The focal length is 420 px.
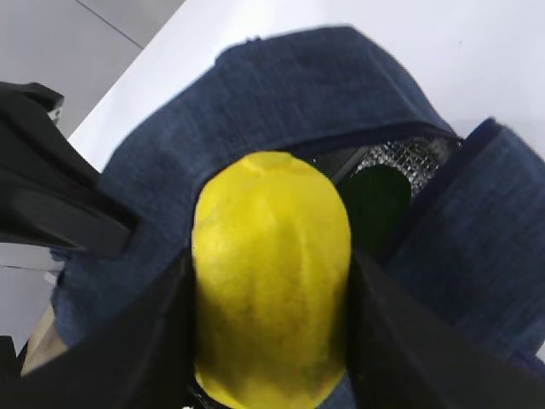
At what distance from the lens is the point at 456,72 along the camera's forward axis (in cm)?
35.4

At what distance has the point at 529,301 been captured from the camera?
0.425 ft

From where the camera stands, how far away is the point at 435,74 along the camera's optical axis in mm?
363

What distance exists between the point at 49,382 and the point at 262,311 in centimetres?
4.5

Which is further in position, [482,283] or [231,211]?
[482,283]

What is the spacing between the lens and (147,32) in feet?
3.48

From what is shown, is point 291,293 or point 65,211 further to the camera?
point 65,211

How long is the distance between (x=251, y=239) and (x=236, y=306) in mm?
16

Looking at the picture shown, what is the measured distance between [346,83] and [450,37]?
0.917ft

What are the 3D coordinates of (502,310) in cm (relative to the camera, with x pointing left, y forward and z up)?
(-7.1, 13.1, -3.8)

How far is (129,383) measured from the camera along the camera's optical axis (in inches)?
2.41

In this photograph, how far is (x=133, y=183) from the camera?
14.7 cm

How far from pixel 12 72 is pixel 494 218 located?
1.12m

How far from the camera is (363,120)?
13.6 cm

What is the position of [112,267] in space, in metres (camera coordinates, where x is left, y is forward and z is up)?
(0.057, 0.147, -0.027)

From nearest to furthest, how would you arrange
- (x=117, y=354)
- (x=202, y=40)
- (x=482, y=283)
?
(x=117, y=354)
(x=482, y=283)
(x=202, y=40)

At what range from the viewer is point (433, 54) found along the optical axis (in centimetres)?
36.9
